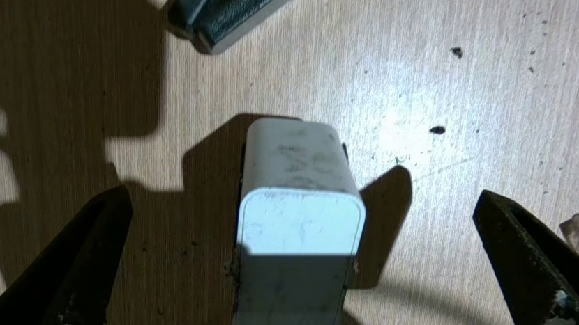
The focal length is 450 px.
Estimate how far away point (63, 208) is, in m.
0.158
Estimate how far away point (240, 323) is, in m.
0.113
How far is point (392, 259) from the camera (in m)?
0.163
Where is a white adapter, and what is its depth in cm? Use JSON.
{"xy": [301, 243], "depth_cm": 10.3}
